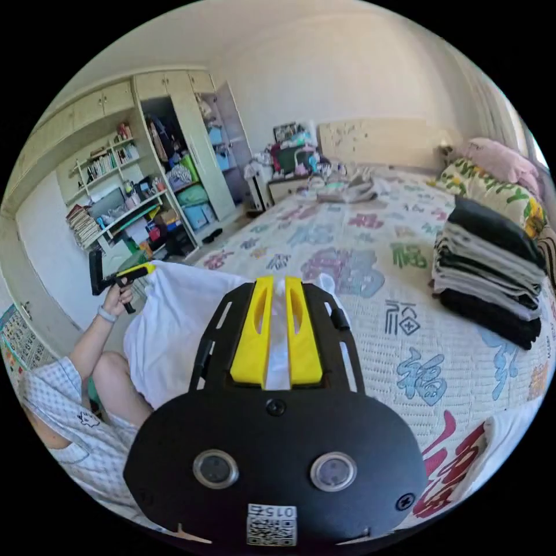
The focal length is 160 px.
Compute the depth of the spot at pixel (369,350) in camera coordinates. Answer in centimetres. 21 cm, roughly.
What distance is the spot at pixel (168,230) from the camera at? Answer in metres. Its depth is about 1.62 m.
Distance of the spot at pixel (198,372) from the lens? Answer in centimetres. Looks like 6 cm.
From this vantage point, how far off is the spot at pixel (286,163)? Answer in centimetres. It's roughly 155 cm from the lens.
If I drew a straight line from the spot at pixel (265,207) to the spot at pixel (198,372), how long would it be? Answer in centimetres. ~213 cm
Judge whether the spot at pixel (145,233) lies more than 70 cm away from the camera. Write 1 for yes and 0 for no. 1
